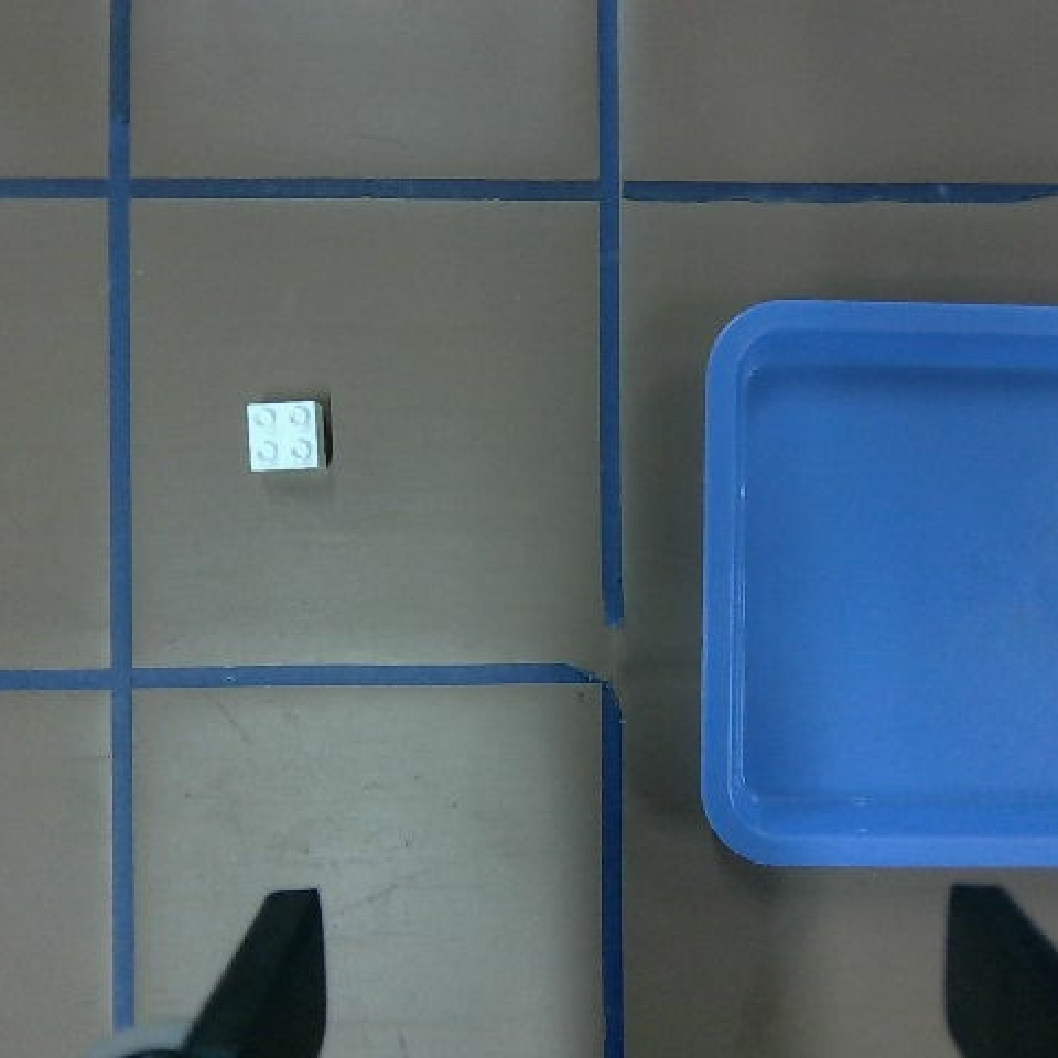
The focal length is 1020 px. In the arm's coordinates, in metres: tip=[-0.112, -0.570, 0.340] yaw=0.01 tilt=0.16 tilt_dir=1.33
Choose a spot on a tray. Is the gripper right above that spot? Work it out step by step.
Tray: pixel (984, 549)
Going straight down, the gripper lands at: (566, 677)
Error right in the image ≈ 0.209 m
Error up in the image ≈ 0.059 m
Image right, in the arm's axes = (cos(yaw), sin(yaw)) = (cos(0.01), sin(0.01)) = (1.000, 0.010)
Image up, in the arm's axes = (-sin(yaw), cos(yaw)) = (-0.010, 1.000)
Move = error right × image right + error up × image up = 0.209 × (1.000, 0.010) + 0.059 × (-0.010, 1.000) = (0.208, 0.061) m
New position = tip + move = (-0.112, -0.570) + (0.208, 0.061) = (0.096, -0.509) m
Length of the move = √(0.208² + 0.061²) = 0.217 m
Lined up (within 0.02 m)? 0.217 ≥ 0.02, so no
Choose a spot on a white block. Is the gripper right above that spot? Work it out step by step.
White block: pixel (283, 430)
Going straight down, the gripper lands at: (566, 677)
Error right in the image ≈ -0.135 m
Error up in the image ≈ 0.121 m
Image right, in the arm's axes = (cos(yaw), sin(yaw)) = (cos(0.01), sin(0.01)) = (1.000, 0.010)
Image up, in the arm's axes = (-sin(yaw), cos(yaw)) = (-0.010, 1.000)
Move = error right × image right + error up × image up = -0.135 × (1.000, 0.010) + 0.121 × (-0.010, 1.000) = (-0.136, 0.120) m
New position = tip + move = (-0.112, -0.570) + (-0.136, 0.120) = (-0.248, -0.450) m
Length of the move = √((-0.136)² + 0.120²) = 0.181 m
Lined up (within 0.02 m)? 0.181 ≥ 0.02, so no
